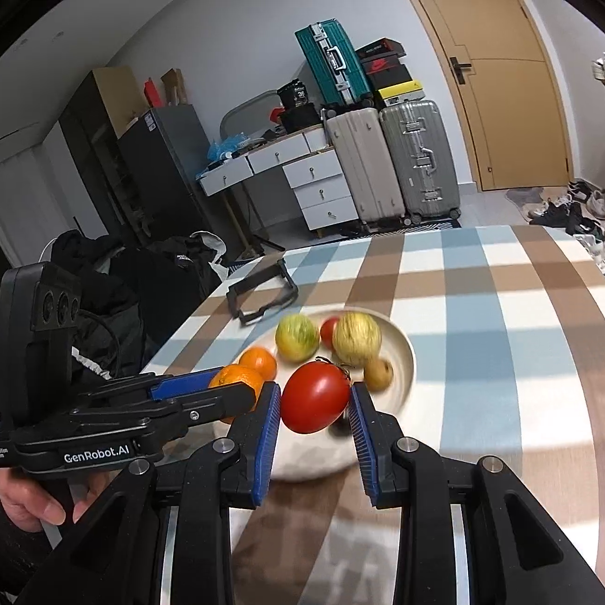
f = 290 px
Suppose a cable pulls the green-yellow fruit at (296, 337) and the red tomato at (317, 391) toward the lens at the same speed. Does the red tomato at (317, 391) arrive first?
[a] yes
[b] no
[a]
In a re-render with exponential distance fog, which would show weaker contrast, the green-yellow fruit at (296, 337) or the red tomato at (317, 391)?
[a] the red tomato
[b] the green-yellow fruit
[b]
